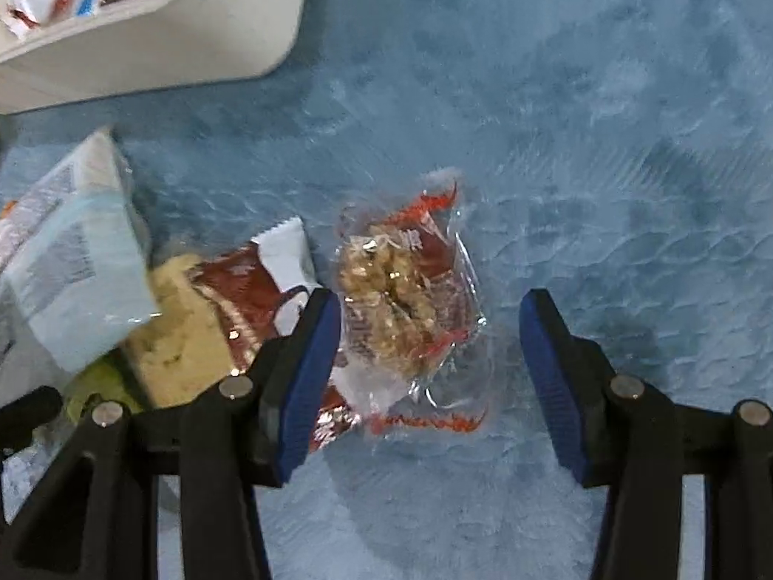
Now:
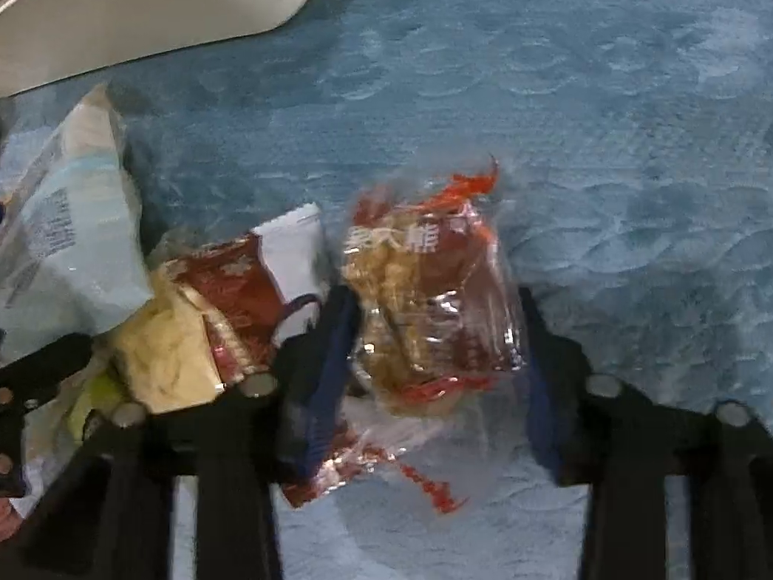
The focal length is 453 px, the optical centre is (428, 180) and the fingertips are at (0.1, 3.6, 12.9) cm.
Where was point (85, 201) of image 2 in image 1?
[98, 234]
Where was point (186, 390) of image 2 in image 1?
[192, 364]
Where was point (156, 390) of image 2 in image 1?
[160, 365]
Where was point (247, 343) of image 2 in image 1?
[254, 325]
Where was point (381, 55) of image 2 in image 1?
[345, 99]
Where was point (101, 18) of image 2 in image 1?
[113, 64]
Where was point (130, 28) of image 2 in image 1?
[138, 71]
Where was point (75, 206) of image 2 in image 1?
[90, 238]
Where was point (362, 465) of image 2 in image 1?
[348, 422]
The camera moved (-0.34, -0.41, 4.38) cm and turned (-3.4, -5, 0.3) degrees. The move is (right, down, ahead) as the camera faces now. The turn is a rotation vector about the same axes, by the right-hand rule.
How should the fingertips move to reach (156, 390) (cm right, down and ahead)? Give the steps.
In image 1: (160, 365)
Lens distortion: too large to triangulate
Depth ≈ 12.4 cm
Right of the camera ≈ -9.5 cm
Down from the camera ≈ 7.3 cm
From the fingertips = (right, down, depth) - fingertips = (-9.5, 7.3, 12.4) - (0.1, 3.6, 12.9) = (-9.6, 3.7, -0.5) cm
Is that point where the fingertips would close? no
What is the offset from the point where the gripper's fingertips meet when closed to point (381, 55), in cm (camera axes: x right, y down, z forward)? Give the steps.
In image 1: (345, 99)
Lens distortion: too large to triangulate
Depth ≈ 14.3 cm
Right of the camera ≈ -1.5 cm
Down from the camera ≈ -4.1 cm
From the fingertips = (right, down, depth) - fingertips = (-1.5, -4.1, 14.3) - (0.1, 3.6, 12.9) = (-1.6, -7.7, 1.4) cm
Is that point where the fingertips would close? no
